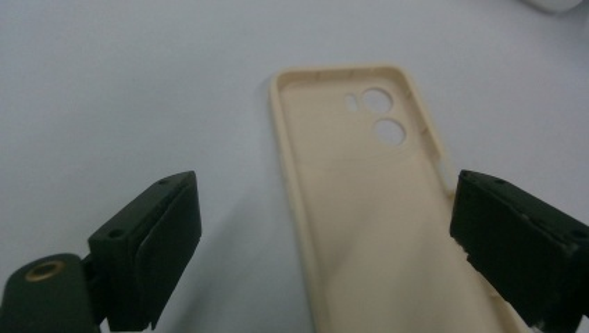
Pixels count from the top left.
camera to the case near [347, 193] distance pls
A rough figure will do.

About 144 millimeters from the camera.

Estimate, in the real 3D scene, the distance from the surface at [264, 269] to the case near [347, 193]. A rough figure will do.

The distance is about 52 millimeters.

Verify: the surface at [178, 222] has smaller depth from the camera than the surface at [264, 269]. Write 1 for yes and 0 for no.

1

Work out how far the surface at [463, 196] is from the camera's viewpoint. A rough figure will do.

Maybe 88 millimeters.

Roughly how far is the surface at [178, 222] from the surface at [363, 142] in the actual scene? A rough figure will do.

107 millimeters or so.

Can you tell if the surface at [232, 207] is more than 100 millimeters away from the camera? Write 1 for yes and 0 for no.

1

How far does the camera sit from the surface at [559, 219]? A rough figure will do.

It's roughly 66 millimeters from the lens.

